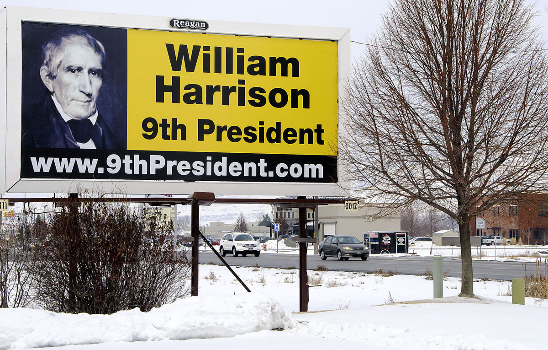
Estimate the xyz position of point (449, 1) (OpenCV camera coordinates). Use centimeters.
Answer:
(329, -325, 1080)

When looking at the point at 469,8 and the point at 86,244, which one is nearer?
the point at 86,244

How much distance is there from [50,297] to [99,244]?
1147 mm

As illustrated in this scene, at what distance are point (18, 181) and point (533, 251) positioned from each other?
46.4 meters

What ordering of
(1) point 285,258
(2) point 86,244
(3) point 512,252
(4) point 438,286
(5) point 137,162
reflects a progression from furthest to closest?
(3) point 512,252
(1) point 285,258
(4) point 438,286
(5) point 137,162
(2) point 86,244

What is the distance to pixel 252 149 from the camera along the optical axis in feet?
34.0

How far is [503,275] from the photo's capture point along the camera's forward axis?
2097 cm

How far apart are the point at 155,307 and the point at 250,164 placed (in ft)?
10.1

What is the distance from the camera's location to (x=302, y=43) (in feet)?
35.1

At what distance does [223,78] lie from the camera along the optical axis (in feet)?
33.8

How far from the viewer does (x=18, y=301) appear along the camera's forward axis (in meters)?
8.90

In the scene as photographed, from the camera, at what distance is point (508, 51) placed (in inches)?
425

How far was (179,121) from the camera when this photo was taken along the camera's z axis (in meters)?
10.1

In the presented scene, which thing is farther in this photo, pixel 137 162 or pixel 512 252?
pixel 512 252

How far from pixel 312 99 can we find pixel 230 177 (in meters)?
2.11

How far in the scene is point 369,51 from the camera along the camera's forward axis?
1159 cm

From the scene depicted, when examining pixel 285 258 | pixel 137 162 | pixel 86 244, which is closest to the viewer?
pixel 86 244

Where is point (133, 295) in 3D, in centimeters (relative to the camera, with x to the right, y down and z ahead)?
(-202, 172, 823)

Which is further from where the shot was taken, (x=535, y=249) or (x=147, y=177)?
(x=535, y=249)

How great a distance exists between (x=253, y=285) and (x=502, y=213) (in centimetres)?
799

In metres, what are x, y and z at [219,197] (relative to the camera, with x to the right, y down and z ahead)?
(-1.05, 0.43, 11.06)

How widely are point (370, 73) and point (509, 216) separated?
418cm

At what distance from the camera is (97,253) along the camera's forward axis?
7977mm
